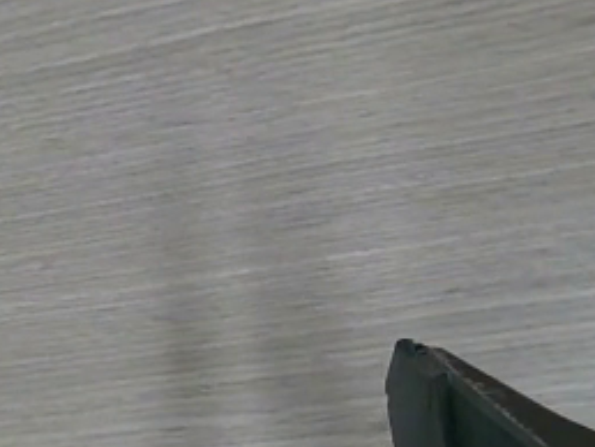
Query: Please report the distance between the lens and the spot at <282, 312>. Give it in cm. Answer in a sentence.
Result: The camera is 29.7cm from the spot at <282, 312>.
Query: how far away is the spot at <125, 28> from the spot at <559, 243>
Give it in cm. Tell me briefly.
Result: Roughly 16.1cm in a straight line.
Query: Between the spot at <351, 231> and the spot at <524, 413>, what's the distance in cm? Tell me briefly.
Result: Roughly 18.7cm.
Query: What is the depth value of the spot at <559, 243> in cm? Tell me briefly.
Result: About 29.4cm.
